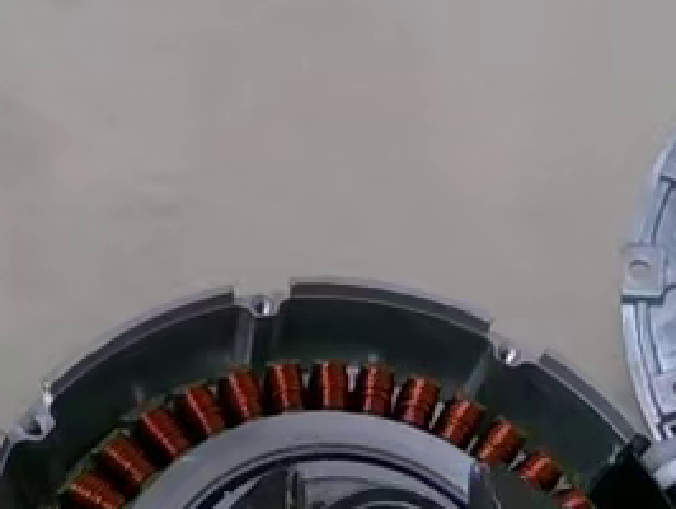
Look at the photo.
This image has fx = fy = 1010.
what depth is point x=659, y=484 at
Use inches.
about 4.3 inches

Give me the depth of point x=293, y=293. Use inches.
about 4.7 inches

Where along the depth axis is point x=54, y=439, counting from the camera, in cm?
about 10.8 centimeters

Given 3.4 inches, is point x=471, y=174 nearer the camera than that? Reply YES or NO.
NO

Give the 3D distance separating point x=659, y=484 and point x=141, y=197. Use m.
about 0.081 meters

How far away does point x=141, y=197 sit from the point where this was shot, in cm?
about 14.6 centimeters

